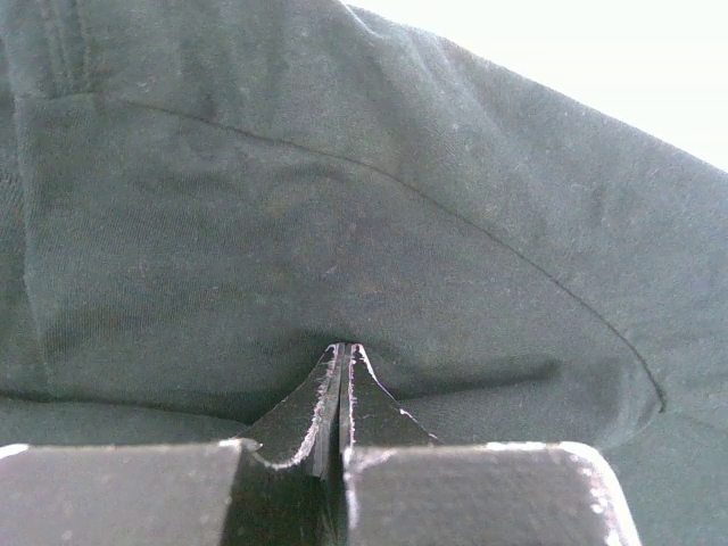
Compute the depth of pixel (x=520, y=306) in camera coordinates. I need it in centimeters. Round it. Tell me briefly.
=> From the lens, pixel (x=520, y=306) is about 15 cm away.
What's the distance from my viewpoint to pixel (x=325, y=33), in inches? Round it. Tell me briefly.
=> The camera is separated from pixel (x=325, y=33) by 5 in.
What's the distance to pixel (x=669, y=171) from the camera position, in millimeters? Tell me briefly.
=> Pixel (x=669, y=171) has a depth from the camera of 156 mm.
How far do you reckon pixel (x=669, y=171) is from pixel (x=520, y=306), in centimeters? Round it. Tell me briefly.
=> Between pixel (x=669, y=171) and pixel (x=520, y=306), the distance is 7 cm.
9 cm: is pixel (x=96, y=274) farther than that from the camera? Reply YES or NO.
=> YES.
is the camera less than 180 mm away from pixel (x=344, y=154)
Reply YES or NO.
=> YES.
